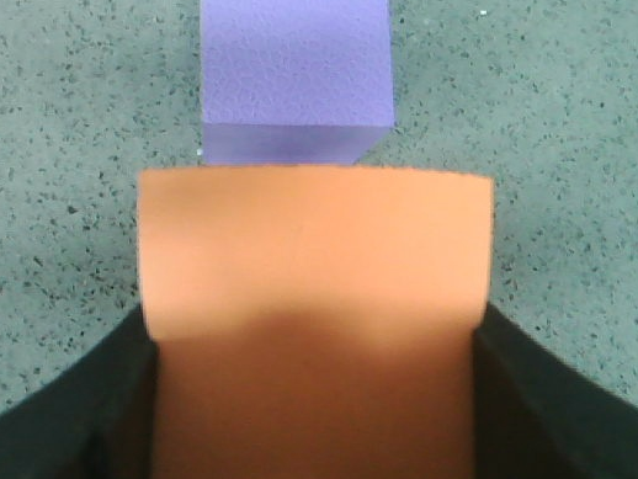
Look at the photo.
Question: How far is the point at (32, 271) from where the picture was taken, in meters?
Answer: Around 0.222 meters.

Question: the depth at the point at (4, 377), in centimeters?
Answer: Approximately 21.8 centimeters.

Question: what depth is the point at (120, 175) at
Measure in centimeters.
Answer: Depth: 23.0 centimeters.

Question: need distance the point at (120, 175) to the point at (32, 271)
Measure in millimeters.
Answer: Close to 46 millimeters.

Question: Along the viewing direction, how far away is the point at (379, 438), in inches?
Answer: It's about 3.8 inches away.

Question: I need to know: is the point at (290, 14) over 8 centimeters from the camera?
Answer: Yes.

